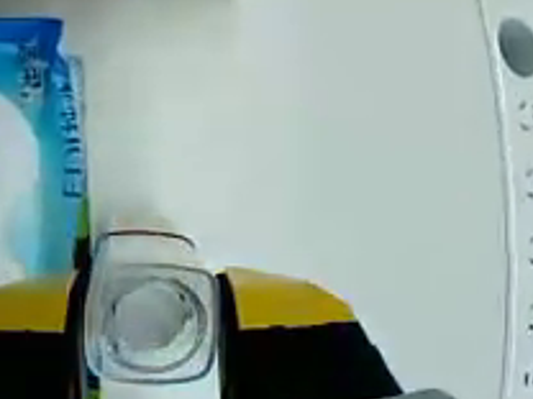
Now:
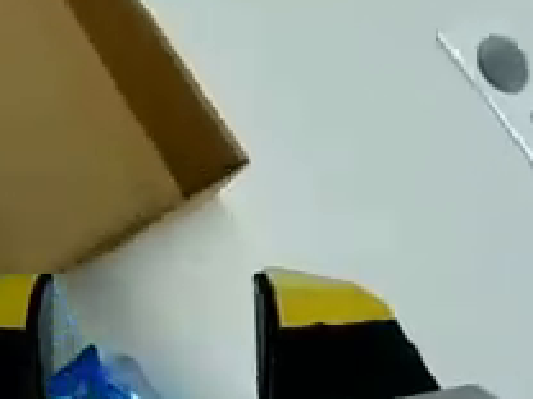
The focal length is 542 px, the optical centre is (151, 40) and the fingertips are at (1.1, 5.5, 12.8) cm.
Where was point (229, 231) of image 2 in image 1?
[228, 3]
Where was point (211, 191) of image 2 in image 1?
out of view
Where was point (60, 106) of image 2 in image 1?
out of view
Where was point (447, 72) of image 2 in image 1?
[469, 21]
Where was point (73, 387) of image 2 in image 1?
[26, 37]
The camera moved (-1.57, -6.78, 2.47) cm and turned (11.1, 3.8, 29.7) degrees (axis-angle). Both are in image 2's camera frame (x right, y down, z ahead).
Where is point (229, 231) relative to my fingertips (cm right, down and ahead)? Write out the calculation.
Same point in image 1: (228, 3)
Lens distortion: too large to triangulate
Depth by eye ≈ 24.2 cm
Right of the camera ≈ 3.7 cm
Down from the camera ≈ 9.0 cm
Offset = (right, down, depth) − fingertips = (3.7, 9.0, 24.2) − (1.1, 5.5, 12.8) = (2.6, 3.5, 11.4) cm
If I closed now, would that point be between the fingertips? no
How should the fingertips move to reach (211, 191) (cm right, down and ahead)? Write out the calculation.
Same point in image 1: out of view, so can't triangulate
Depth by eye ≈ 21.2 cm
Right of the camera ≈ 2.4 cm
Down from the camera ≈ 6.1 cm
Offset = (right, down, depth) − fingertips = (2.4, 6.1, 21.2) − (1.1, 5.5, 12.8) = (1.3, 0.6, 8.4) cm
If I closed now, would that point be between the fingertips? no
